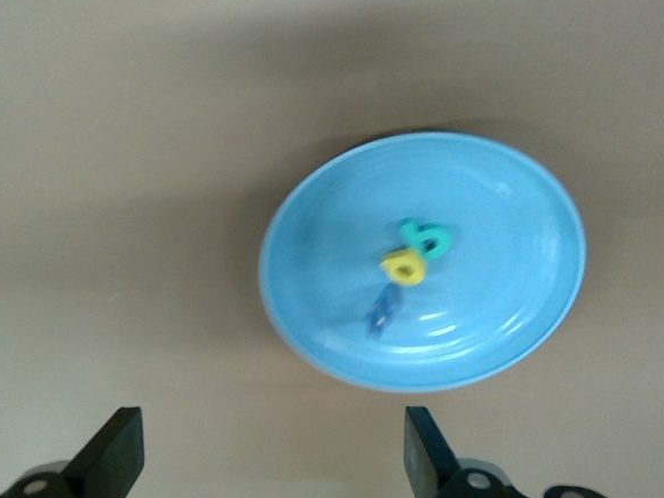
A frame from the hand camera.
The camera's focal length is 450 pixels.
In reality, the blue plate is 19.3 cm wide.
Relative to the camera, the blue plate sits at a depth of 29.6 cm.
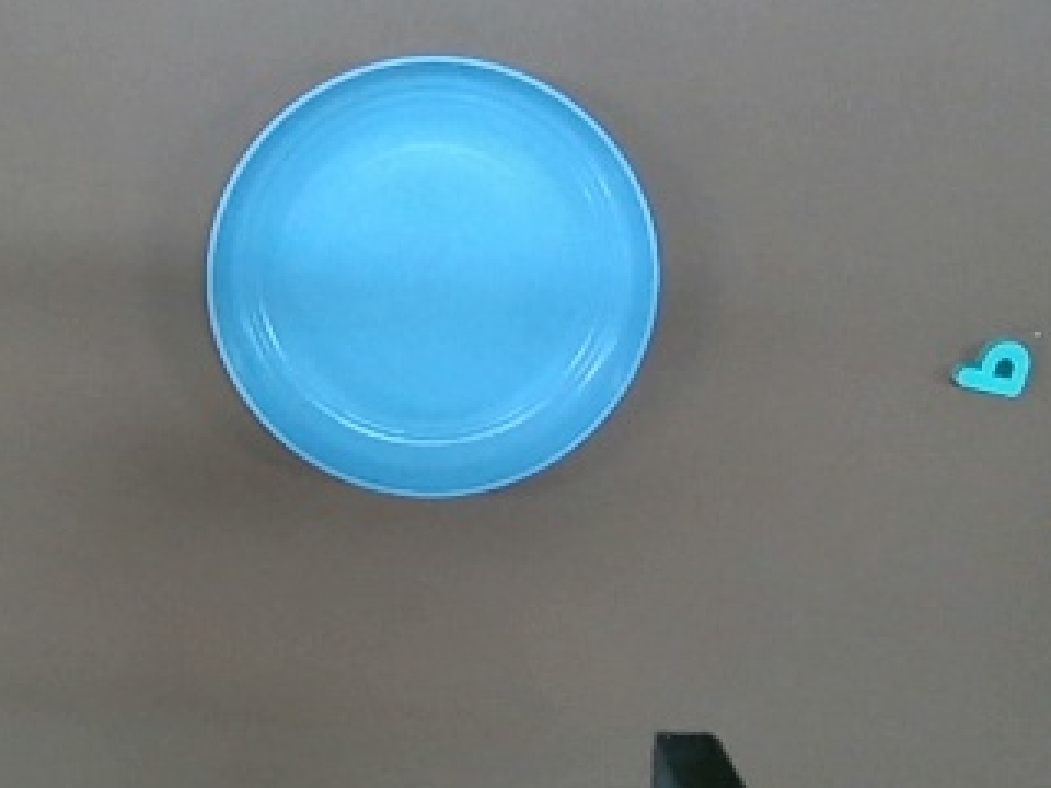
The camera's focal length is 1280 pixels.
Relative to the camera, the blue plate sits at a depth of 56.8 cm.
